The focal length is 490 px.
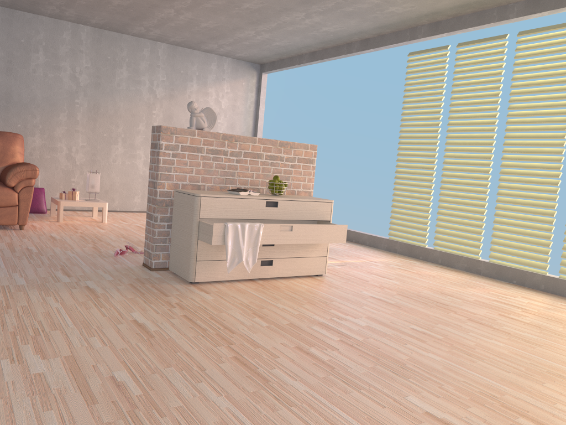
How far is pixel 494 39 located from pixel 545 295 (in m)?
2.35

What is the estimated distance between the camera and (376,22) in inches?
208

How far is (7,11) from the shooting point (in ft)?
19.6

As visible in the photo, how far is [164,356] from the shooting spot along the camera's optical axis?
2.07 m

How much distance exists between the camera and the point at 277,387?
186 centimetres

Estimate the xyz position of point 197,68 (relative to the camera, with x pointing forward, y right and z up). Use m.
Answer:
(7.41, -1.29, 2.17)

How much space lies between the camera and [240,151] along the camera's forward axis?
387 centimetres

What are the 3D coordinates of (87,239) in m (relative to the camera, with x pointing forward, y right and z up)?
(4.61, -1.84, -0.26)

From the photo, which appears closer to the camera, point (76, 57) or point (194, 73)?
point (76, 57)

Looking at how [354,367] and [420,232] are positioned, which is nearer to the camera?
[354,367]

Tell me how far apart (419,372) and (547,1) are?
3.57 metres

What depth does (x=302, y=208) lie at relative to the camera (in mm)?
3706

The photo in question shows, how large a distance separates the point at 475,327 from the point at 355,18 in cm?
359

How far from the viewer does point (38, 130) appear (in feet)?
20.8

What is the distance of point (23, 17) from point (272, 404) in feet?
20.4

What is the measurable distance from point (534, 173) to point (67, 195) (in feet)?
16.3

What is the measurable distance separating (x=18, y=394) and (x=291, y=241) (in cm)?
206

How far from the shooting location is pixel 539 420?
1784mm

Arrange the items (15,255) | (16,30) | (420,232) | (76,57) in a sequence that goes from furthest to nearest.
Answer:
(76,57) > (16,30) > (420,232) > (15,255)

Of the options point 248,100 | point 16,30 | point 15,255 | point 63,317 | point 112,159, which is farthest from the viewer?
point 248,100

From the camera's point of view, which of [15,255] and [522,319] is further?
[15,255]

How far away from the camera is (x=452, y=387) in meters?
2.01

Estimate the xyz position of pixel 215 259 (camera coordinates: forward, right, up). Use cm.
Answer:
(335, -46, -32)
